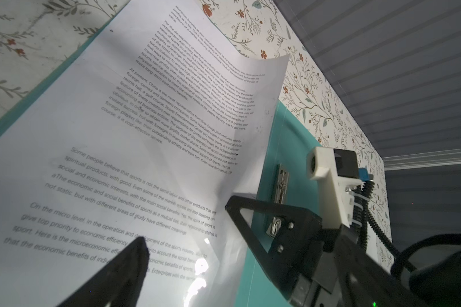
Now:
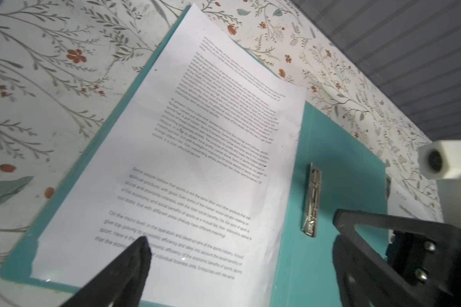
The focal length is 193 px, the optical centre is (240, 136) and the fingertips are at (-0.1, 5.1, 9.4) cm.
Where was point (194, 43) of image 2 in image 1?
[163, 11]
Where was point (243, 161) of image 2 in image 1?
[211, 151]
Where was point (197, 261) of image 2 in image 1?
[152, 263]
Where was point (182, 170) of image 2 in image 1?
[138, 156]
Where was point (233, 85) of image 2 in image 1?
[205, 66]
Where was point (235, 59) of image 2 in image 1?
[209, 39]
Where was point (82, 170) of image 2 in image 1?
out of view
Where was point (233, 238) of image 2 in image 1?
[195, 235]
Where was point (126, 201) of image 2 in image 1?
[58, 190]
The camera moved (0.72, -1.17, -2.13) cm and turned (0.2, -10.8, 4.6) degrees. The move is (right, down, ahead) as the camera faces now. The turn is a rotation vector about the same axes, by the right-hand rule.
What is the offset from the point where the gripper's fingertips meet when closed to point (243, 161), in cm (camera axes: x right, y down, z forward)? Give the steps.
In image 1: (211, 151)
Lens distortion: small
Corrected for the turn = (211, 151) rotated by (-0.2, 10.8, -4.6) degrees = (249, 152)
Shift in y = 152 − 161 = -9 px, too small to triangulate
Depth by eye ≈ 24.8 cm
Right of the camera ≈ 0.3 cm
Down from the camera ≈ 3.0 cm
Offset = (right, down, depth) − fingertips = (0.3, 3.0, 24.8) − (-0.1, 5.1, 9.4) = (0.4, -2.1, 15.4) cm
Is that point where the fingertips would close? no
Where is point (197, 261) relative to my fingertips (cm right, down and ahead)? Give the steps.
In image 1: (152, 263)
Lens distortion: small
Corrected for the turn = (152, 263) rotated by (-0.2, 10.8, -4.6) degrees = (202, 261)
Shift in x = 202 − 197 = 5 px, too small to triangulate
Depth by eye ≈ 19.0 cm
Right of the camera ≈ -4.2 cm
Down from the camera ≈ 11.5 cm
Offset = (right, down, depth) − fingertips = (-4.2, 11.5, 19.0) − (-0.1, 5.1, 9.4) = (-4.1, 6.4, 9.6) cm
Is that point where the fingertips would close? no
